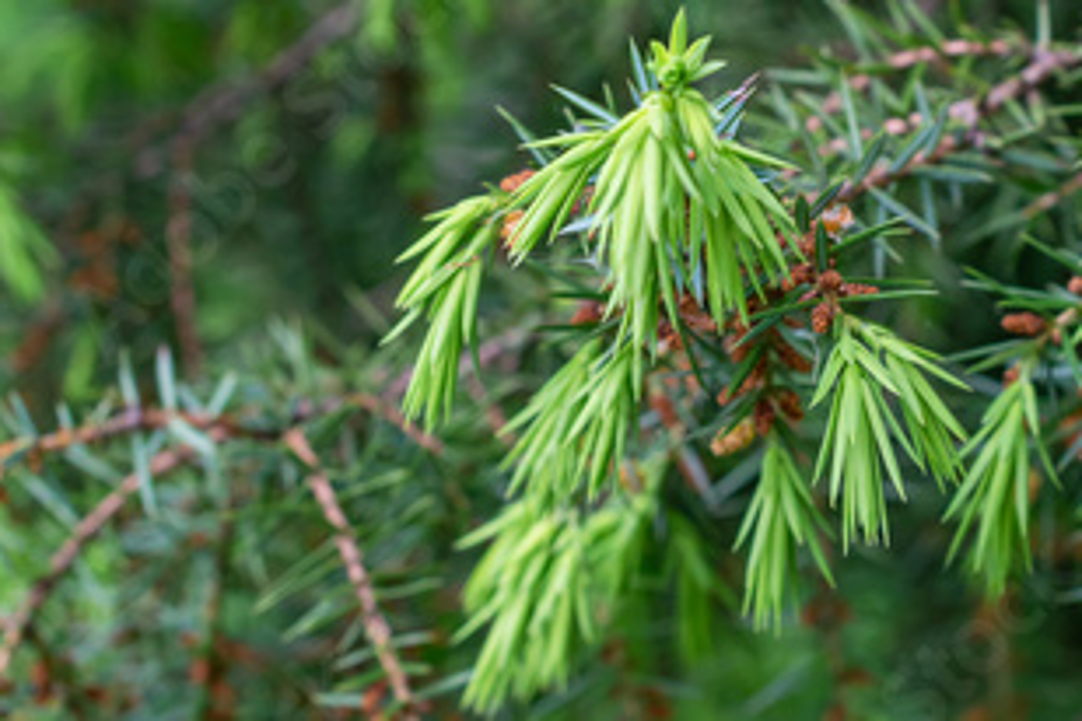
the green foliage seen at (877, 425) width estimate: 1.7 cm
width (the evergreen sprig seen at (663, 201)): 2.6 cm
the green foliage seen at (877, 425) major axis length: 2.5 cm
